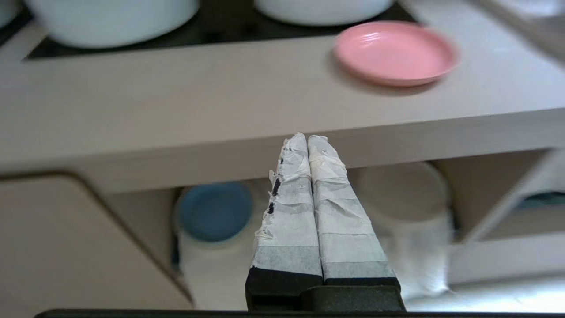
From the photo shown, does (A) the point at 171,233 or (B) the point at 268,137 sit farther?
(A) the point at 171,233

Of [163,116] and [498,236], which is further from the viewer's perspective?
[498,236]

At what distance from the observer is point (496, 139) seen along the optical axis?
45.1cm

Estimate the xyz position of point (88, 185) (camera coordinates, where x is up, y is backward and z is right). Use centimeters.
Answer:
(-3.5, -41.7, -28.9)

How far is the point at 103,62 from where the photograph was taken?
519 mm

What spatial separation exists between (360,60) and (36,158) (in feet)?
1.65

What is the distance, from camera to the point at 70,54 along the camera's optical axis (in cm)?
54.1

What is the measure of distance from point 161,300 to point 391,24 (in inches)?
33.76

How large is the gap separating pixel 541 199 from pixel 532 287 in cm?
45.6

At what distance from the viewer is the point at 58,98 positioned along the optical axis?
17.81 inches

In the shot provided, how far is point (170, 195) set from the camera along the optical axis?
72.9 cm

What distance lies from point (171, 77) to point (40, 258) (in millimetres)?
431

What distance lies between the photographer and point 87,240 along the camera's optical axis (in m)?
0.51

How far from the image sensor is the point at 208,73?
19.10 inches

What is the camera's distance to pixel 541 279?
1.07m

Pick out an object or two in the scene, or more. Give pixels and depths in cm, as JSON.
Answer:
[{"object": "plate", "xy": [393, 52], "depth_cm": 51.2}]

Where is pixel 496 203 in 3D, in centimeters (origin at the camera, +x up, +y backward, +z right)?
(-9.6, -64.6, 47.8)

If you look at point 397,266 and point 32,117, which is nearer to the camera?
point 32,117
